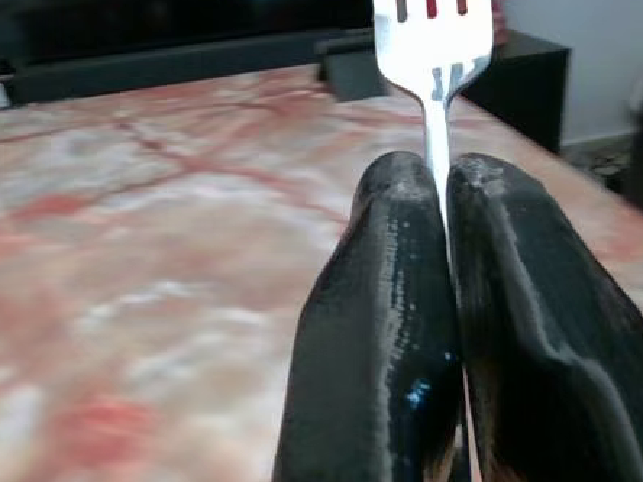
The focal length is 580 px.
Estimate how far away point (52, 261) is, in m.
0.404
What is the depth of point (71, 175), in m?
0.540
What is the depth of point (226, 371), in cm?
29.1
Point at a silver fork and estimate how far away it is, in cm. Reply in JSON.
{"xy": [430, 57], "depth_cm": 11.6}
